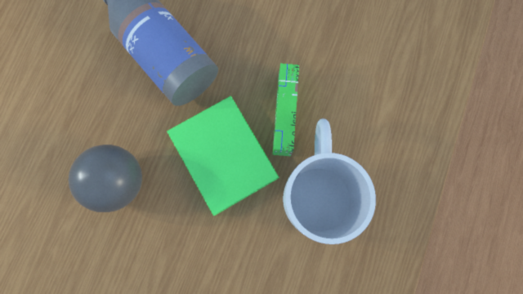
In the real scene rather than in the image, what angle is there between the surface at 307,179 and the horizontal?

0 degrees

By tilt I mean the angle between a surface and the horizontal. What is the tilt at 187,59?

16 degrees

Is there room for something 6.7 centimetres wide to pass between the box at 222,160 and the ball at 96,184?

Nope

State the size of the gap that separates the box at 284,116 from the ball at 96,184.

13.4 centimetres

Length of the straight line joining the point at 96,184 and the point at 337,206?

23.9 centimetres

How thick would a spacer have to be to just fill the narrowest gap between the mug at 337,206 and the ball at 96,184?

14.2 centimetres

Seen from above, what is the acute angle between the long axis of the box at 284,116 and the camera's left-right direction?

85 degrees

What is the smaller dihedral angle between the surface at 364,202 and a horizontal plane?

89 degrees

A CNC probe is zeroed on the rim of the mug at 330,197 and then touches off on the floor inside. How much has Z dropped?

6.5 centimetres

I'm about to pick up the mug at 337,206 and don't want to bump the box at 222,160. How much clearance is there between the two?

1.0 centimetres

